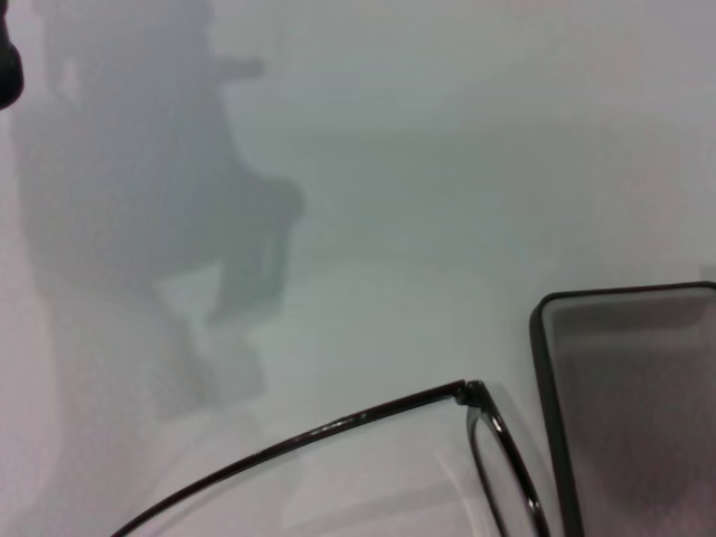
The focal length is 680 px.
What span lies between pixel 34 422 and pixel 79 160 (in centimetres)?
9.7

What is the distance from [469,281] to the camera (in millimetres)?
251

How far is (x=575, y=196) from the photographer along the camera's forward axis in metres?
0.265

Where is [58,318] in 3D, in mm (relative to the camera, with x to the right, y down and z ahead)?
(-107, 17, 238)

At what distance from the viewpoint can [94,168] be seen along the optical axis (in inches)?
10.11

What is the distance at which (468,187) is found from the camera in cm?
26.4

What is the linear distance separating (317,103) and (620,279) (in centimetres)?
13.6

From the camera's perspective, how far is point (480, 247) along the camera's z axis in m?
0.256

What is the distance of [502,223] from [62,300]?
16.3 centimetres

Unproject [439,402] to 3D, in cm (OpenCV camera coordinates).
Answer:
(2.5, 4.5, 23.2)

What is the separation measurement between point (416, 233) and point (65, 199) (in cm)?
13.1

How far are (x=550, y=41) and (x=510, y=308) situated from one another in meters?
0.120

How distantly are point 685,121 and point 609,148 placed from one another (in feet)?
0.117

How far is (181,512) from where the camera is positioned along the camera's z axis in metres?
0.216

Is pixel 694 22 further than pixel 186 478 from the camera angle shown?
Yes

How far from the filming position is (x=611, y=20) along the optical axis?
29.4cm

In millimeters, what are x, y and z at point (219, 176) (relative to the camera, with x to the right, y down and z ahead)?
(-56, -36, 259)

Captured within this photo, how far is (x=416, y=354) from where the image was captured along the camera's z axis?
241 mm

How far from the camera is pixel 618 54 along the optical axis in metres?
0.289
